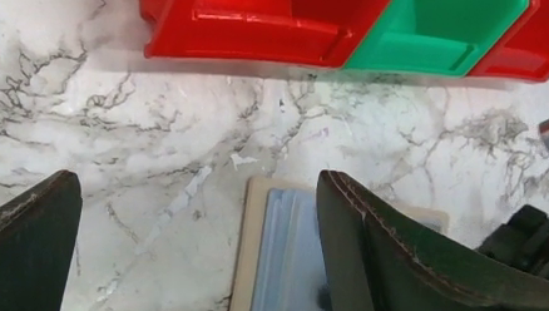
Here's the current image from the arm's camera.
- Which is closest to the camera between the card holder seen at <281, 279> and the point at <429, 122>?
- The card holder seen at <281, 279>
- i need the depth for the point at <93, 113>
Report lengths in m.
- 0.25 m
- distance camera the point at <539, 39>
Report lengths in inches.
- 18 in
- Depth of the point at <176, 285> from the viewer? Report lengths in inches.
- 11 in
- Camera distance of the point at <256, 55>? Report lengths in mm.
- 269 mm
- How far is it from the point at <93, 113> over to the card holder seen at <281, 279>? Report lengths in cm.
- 14 cm
